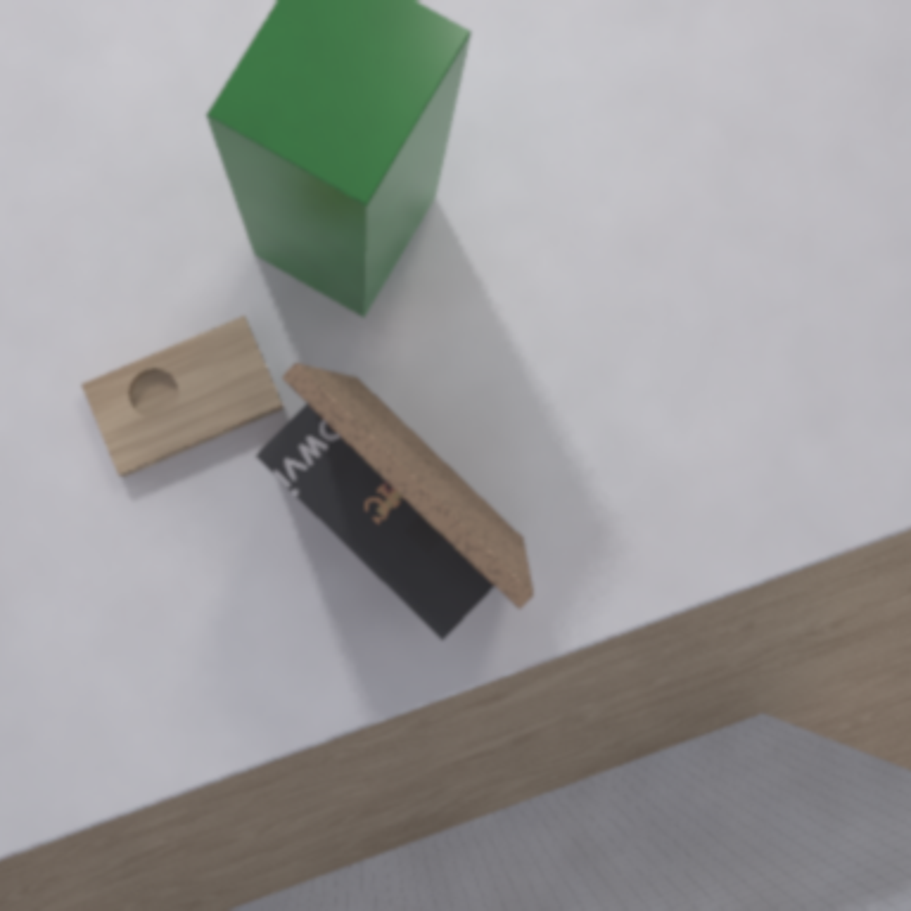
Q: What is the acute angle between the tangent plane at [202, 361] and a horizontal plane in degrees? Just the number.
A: 0
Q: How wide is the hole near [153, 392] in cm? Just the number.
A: 2.8
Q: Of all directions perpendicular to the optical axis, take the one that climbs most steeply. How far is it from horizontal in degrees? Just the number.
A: 8
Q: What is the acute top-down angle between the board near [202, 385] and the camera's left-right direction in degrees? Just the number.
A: 24
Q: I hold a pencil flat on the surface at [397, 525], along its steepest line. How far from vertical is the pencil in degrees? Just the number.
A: 90
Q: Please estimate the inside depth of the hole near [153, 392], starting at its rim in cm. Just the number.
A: 0.9
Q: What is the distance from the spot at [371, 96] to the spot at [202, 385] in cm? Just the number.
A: 22.1
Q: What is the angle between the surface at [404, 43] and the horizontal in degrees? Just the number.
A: 0
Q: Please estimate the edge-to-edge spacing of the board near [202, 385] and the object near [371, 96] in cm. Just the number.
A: 3.5
